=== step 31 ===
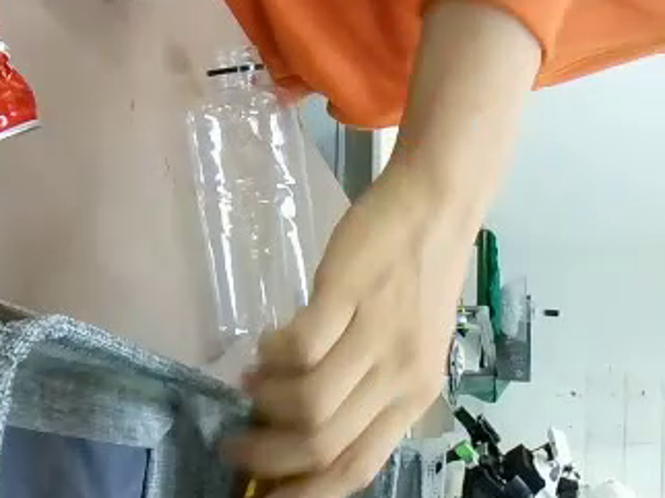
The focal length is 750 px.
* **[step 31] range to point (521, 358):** 2.84 m.
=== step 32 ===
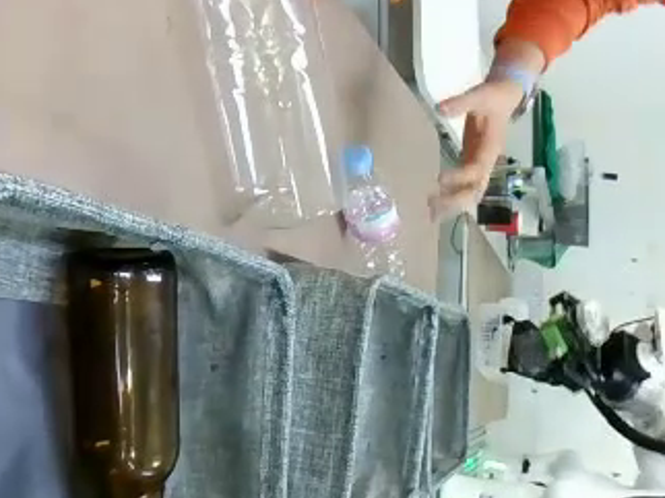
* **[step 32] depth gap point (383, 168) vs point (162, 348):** 0.55 m.
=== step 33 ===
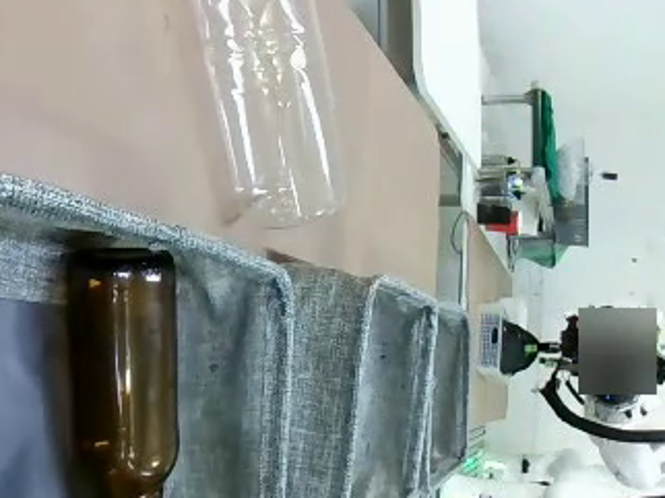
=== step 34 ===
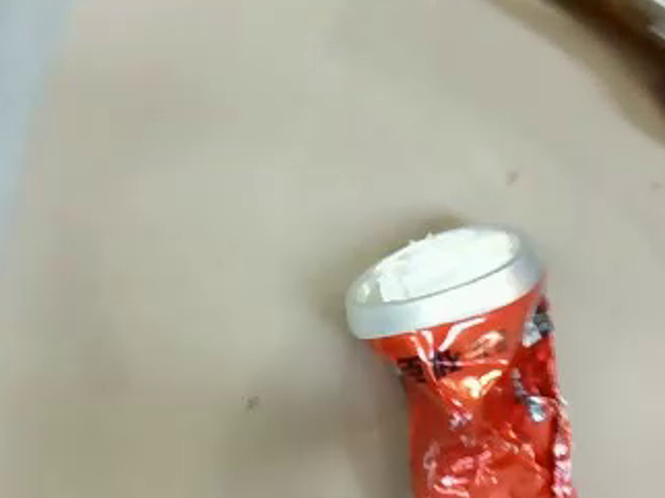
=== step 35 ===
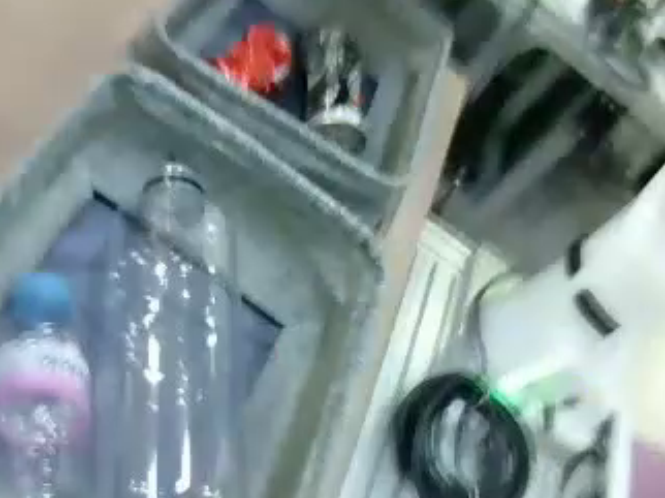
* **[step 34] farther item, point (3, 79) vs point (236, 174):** Point (3, 79).
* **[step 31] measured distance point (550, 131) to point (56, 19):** 2.92 m.
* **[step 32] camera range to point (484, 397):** 2.51 m.
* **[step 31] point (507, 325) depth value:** 2.79 m.
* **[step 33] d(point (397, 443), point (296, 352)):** 0.30 m.
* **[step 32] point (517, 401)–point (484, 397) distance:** 0.73 m.
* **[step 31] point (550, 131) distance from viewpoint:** 3.07 m.
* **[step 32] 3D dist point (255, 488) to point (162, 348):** 0.13 m.
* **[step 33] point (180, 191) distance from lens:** 0.48 m.
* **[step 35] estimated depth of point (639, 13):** 1.86 m.
